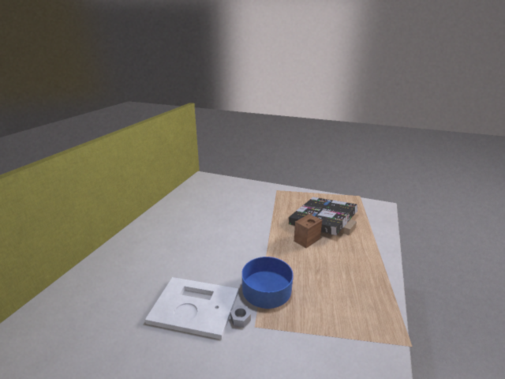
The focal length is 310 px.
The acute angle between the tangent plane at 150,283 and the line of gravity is 90 deg.
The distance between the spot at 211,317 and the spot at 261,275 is 0.173 m.
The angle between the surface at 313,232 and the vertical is 0 deg.
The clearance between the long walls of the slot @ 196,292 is 0.027 m.
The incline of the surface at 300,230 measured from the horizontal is 90 deg.
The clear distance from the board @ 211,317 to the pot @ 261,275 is 0.009 m.
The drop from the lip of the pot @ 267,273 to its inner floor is 0.045 m.
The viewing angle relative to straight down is 63 deg.
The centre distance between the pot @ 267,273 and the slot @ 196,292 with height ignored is 0.165 m.
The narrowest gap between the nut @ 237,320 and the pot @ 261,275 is 0.025 m.
